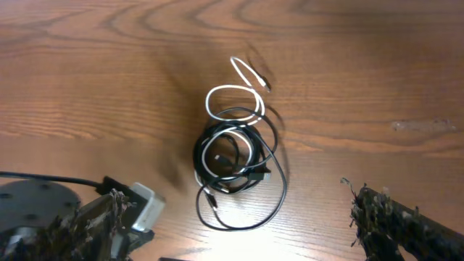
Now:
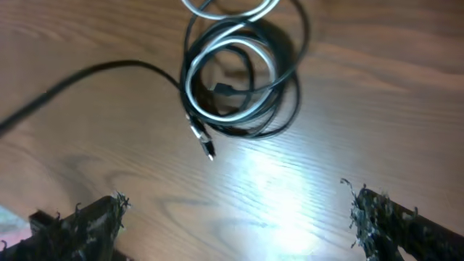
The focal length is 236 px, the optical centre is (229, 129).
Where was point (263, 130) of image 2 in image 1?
[249, 184]
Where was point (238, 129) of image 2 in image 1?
[233, 187]
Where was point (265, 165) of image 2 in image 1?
[253, 208]
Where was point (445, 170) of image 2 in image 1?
[352, 191]
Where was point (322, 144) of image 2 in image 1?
[286, 187]
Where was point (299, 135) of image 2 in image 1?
[271, 184]
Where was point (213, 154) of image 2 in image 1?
[216, 206]
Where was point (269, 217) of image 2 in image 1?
[261, 249]
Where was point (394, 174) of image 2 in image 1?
[329, 199]
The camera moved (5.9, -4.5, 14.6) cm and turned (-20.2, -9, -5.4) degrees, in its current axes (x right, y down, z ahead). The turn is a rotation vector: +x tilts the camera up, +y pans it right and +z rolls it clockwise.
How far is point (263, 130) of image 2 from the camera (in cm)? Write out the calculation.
Same point in image 1: (249, 184)
Lens distortion: small
Corrected for the turn = (249, 184) rotated by (20.2, 9, 5.4) degrees = (285, 103)
Disparity in y = 103 − 130 = -27 px
Pixels from centre = 103 − 129 = -26 px
Depth = (focal length × move down − pixels from centre × move ahead) / disparity = (236 × (-4.5) − (-26) × 14.6) / (-27) = (-1062 − (-379.6)) / (-27) = -682.4 / (-27) = 25.3 cm
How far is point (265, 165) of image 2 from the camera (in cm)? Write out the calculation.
Same point in image 1: (253, 208)
Lens distortion: small
Corrected for the turn = (253, 208) rotated by (20.2, 9, 5.4) degrees = (286, 126)
Disparity in y = 126 − 165 = -39 px
Pixels from centre = 126 − 129 = -3 px
Depth = (focal length × move down − pixels from centre × move ahead) / disparity = (236 × (-4.5) − (-3) × 14.6) / (-39) = (-1062 − (-43.8)) / (-39) = -1018.2 / (-39) = 26.1 cm
